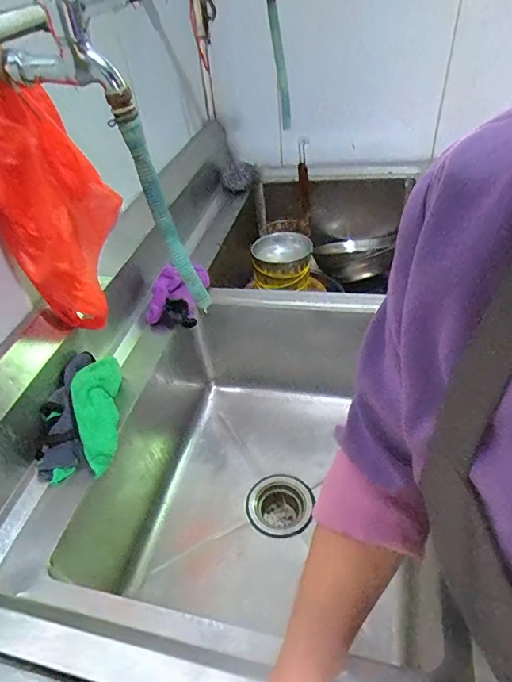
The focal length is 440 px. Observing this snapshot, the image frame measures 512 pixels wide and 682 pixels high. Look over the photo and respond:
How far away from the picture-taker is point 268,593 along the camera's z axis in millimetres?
639

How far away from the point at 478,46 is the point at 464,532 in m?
1.175

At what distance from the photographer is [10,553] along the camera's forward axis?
0.484 metres

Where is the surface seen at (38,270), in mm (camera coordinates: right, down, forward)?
(-261, -84, 527)

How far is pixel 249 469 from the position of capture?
2.679 ft

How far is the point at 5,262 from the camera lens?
0.553 metres

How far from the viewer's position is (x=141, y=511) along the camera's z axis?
2.307 feet

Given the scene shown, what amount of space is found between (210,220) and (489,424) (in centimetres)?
90.9

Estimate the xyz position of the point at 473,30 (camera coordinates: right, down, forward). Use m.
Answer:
(0.477, -0.680, 1.032)

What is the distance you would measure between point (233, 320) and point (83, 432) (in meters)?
0.395

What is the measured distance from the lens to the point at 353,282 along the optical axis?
1.068 metres

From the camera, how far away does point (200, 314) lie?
785 mm

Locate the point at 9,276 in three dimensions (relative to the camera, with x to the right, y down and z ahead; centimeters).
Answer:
(-31.6, -8.2, 56.3)

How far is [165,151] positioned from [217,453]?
643mm

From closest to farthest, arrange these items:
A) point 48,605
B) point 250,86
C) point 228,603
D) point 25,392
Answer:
point 48,605, point 25,392, point 228,603, point 250,86

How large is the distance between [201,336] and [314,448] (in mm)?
302

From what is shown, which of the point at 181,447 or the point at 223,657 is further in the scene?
the point at 181,447

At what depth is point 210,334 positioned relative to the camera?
2.768 ft

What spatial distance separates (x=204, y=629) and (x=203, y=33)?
1136 mm

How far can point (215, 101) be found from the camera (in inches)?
44.49

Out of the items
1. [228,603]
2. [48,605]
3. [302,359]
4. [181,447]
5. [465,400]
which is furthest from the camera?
[302,359]

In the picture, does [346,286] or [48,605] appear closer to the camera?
[48,605]

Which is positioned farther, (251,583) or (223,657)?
(251,583)
